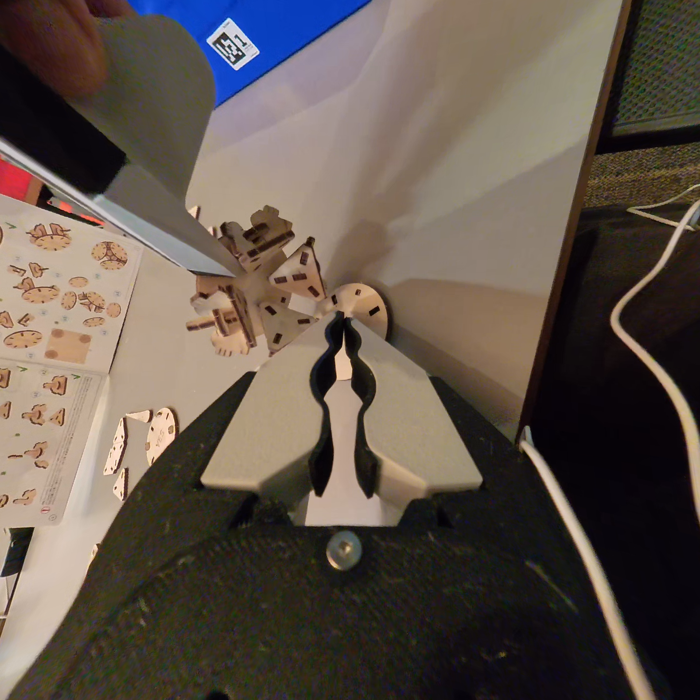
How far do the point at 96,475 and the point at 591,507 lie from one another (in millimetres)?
451

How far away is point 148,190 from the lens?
0.278 ft

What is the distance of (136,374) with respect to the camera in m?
0.330

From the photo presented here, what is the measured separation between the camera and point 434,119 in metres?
0.156

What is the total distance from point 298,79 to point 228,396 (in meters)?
0.289

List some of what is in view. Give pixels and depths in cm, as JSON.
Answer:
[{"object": "wooden assembly", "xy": [257, 288], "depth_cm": 13.2}, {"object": "instruction sheet", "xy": [57, 303], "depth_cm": 35.4}, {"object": "round wooden disc", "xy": [365, 308], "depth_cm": 15.2}]

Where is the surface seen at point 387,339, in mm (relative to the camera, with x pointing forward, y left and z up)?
(147, -18, 5)

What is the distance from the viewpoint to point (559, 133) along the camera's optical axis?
118mm

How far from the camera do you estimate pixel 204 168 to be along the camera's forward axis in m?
0.329

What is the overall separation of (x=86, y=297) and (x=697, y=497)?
0.523m

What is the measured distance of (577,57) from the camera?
0.119m

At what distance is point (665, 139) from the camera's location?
12.1 centimetres

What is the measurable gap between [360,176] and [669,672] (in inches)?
8.99

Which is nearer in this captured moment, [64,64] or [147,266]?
[64,64]

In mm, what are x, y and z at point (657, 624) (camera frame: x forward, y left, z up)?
(78, -82, -73)

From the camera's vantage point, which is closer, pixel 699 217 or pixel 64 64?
pixel 64 64

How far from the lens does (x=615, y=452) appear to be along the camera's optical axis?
0.297 feet

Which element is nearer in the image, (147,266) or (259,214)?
(259,214)
